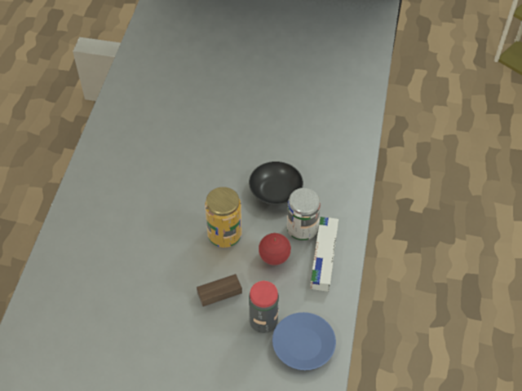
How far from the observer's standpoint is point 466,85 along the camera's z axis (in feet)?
11.071

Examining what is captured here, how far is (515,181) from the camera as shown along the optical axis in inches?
120.89

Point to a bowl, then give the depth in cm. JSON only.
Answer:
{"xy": [275, 182], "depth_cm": 218.6}

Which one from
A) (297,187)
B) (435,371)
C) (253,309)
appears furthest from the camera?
(435,371)

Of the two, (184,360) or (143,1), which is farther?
(143,1)

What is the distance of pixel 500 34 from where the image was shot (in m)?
3.560

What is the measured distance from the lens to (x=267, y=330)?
1.906 metres

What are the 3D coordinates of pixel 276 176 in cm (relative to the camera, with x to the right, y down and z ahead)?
(4.4, -5.3, 219.7)

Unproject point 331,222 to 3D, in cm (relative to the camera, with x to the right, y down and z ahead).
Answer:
(18.2, 7.1, 206.8)

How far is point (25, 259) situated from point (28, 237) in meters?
0.094

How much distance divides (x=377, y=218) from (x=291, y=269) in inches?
39.62

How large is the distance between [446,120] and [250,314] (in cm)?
168.6

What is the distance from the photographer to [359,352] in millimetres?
2644

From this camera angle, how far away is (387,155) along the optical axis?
3143 millimetres

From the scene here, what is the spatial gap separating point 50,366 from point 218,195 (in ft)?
1.865

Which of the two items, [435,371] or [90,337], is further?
[435,371]

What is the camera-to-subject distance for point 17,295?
198.1 cm

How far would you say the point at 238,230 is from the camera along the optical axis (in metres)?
2.031
